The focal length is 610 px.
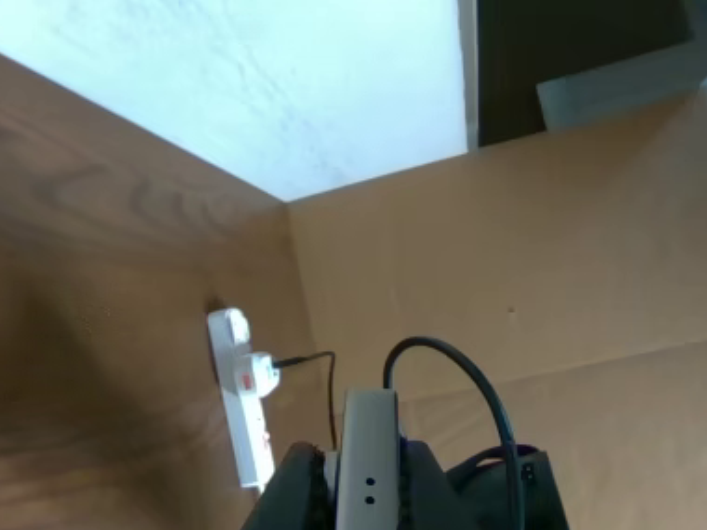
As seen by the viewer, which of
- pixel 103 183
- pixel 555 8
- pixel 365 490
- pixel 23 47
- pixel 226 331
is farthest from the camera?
pixel 555 8

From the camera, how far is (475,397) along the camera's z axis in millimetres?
1058

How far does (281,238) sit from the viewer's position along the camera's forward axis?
109.8 centimetres

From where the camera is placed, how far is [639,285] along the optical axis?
100.3 centimetres

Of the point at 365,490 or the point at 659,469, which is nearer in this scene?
the point at 365,490

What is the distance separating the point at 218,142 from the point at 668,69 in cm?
82.0

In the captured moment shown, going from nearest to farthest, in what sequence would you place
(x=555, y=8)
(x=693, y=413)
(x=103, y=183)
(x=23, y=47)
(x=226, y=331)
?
1. (x=23, y=47)
2. (x=103, y=183)
3. (x=226, y=331)
4. (x=555, y=8)
5. (x=693, y=413)

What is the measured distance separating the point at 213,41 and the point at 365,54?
150mm

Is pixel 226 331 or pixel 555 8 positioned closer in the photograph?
pixel 226 331

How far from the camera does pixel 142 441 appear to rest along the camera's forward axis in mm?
532

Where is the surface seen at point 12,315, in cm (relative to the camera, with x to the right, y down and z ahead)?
(-23.6, 3.5, 41.9)

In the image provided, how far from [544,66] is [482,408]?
1.988ft

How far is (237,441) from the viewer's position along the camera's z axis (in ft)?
2.296

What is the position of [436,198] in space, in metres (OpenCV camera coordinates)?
(0.151, -0.122, 1.101)

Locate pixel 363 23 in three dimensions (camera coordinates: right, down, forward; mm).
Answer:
(9, -208, 518)

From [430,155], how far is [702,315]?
1.707 ft

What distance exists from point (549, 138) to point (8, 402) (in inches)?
36.51

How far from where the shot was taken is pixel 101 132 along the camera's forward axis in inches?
23.13

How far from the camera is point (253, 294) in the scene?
89.1 centimetres

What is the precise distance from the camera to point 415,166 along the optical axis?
1114 mm

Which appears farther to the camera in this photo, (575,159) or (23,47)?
(575,159)

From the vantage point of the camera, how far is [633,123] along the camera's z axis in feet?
3.349

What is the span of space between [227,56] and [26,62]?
0.530 ft
